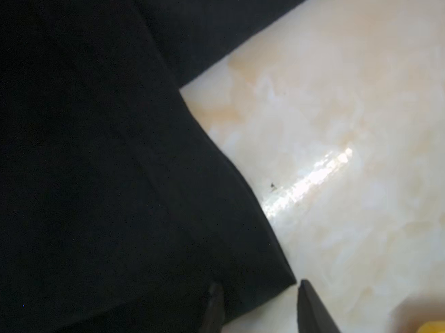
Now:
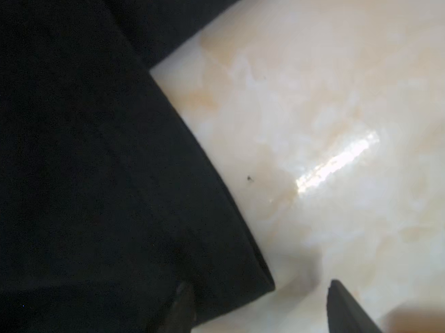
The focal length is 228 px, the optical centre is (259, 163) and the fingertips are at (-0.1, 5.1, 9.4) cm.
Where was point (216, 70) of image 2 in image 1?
[242, 88]
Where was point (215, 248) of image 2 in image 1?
[240, 255]
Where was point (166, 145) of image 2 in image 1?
[193, 157]
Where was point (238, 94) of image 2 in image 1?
[262, 108]
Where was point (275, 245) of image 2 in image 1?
[298, 247]
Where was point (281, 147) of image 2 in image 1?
[300, 155]
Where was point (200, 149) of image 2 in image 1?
[226, 159]
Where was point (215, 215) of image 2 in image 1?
[240, 223]
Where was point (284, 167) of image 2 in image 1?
[303, 173]
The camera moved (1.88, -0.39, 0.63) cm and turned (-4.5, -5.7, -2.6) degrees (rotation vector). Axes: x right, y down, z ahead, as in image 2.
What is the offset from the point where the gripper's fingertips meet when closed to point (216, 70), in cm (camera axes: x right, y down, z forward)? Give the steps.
Same point in image 1: (242, 88)
Lens distortion: small
With the camera's turn undone = (242, 88) rotated by (4.5, 5.7, 2.6) degrees = (268, 68)
Parallax in x = 268 - 216 = 52 px
Pixels from centre = 268 - 259 = 9 px
Depth = (focal length * move right - pixels from centre * move ahead) / parallax = (228 * 1.88 - 9 * 0.63) / 52 = (428.64 - 5.67) / 52 = 422.97 / 52 = 8.1 cm
Right of the camera: about -1.5 cm
Down from the camera: about -3.1 cm
From the fingertips = (right, down, depth) - fingertips = (-1.5, -3.1, 8.1) - (-0.1, 5.1, 9.4) = (-1.4, -8.2, -1.3) cm
Between the fingers? no
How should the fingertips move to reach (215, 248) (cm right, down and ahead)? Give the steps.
Same point in image 1: (240, 255)
Lens distortion: small
With the camera's turn undone = (240, 255) rotated by (4.5, 5.7, 2.6) degrees = (259, 234)
Parallax in x = 259 - 215 = 44 px
Pixels from centre = 259 - 259 = 0 px
Depth = (focal length * move right - pixels from centre * move ahead) / parallax = (228 * 1.88 - 0 * 0.63) / 44 = (428.64 - 0) / 44 = 428.64 / 44 = 9.7 cm
Right of the camera: about -1.9 cm
Down from the camera: about 3.4 cm
From the fingertips = (right, down, depth) - fingertips = (-1.9, 3.4, 9.7) - (-0.1, 5.1, 9.4) = (-1.8, -1.7, 0.3) cm
Between the fingers? maybe
